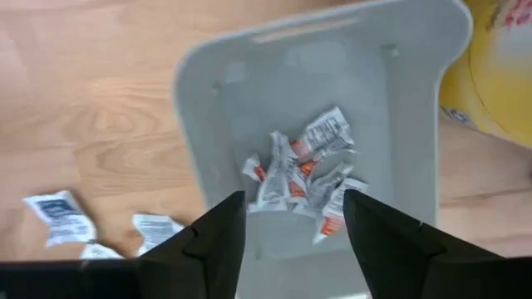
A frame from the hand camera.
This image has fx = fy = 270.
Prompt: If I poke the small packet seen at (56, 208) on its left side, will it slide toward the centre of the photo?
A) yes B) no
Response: A

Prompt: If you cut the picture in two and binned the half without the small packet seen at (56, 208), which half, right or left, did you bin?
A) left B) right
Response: B

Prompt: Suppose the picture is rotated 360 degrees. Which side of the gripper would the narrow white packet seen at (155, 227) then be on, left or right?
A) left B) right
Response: A

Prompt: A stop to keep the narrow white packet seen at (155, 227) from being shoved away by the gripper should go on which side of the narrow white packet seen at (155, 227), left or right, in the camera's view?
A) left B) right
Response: A

